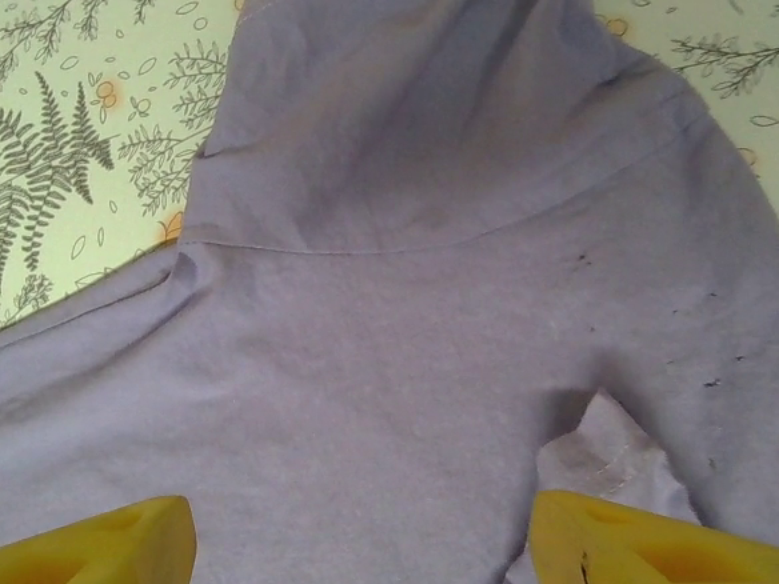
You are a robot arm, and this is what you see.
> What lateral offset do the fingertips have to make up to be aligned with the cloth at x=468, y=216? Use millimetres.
43 millimetres right
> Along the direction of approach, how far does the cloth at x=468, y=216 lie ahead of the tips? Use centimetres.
roughly 13.0 centimetres
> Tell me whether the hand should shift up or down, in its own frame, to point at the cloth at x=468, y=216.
up
